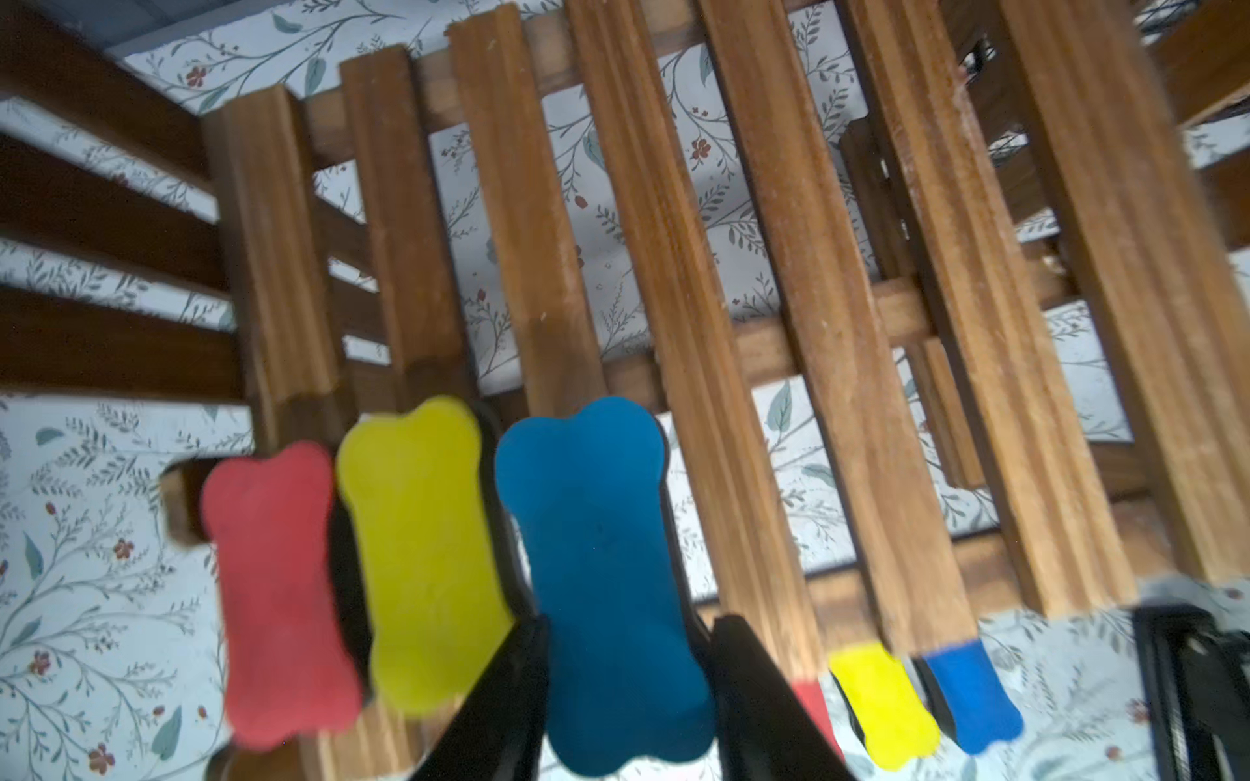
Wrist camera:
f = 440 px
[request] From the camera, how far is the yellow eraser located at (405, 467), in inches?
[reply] 4.5 inches or so.
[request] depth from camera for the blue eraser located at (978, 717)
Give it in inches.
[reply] Somewhere near 8.8 inches.
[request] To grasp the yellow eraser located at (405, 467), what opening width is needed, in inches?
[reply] Somewhere near 1.4 inches.
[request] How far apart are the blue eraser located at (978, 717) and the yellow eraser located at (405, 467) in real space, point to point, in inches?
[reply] Roughly 11.7 inches in a straight line.
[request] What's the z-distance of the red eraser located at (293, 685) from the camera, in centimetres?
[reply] Its depth is about 11.0 centimetres.
